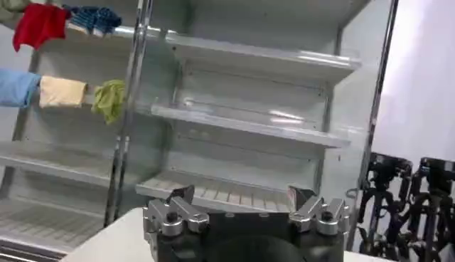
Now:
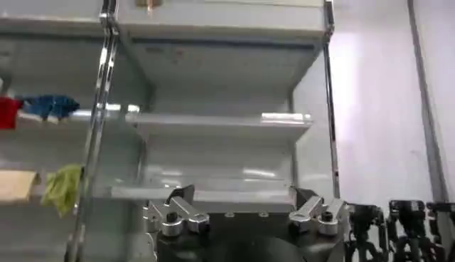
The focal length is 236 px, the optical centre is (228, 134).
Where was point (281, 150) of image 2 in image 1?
[318, 91]
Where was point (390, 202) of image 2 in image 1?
[422, 158]
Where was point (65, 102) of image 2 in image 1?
[108, 16]
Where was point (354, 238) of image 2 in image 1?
[373, 186]
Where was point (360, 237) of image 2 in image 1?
[380, 186]
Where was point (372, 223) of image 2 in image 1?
[397, 175]
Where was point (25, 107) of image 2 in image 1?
[72, 18]
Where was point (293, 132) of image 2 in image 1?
[334, 73]
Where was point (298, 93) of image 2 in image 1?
[348, 32]
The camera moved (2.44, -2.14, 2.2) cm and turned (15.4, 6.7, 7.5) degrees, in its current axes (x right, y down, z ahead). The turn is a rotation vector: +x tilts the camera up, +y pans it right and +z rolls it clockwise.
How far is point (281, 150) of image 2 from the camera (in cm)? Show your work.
Same point in image 1: (318, 91)
Lens distortion: small
Corrected for the turn = (318, 91) rotated by (-15.4, -6.7, -7.5) degrees = (284, 146)
Disparity in y = 146 - 150 = -4 px, too small to triangulate
Estimated depth: about 145.2 cm
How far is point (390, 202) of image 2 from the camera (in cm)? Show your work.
Same point in image 1: (422, 158)
Lens distortion: small
Corrected for the turn = (422, 158) rotated by (-15.4, -6.7, -7.5) degrees = (393, 197)
Disparity in y = 197 - 202 = -5 px, too small to triangulate
Estimated depth: about 114.0 cm
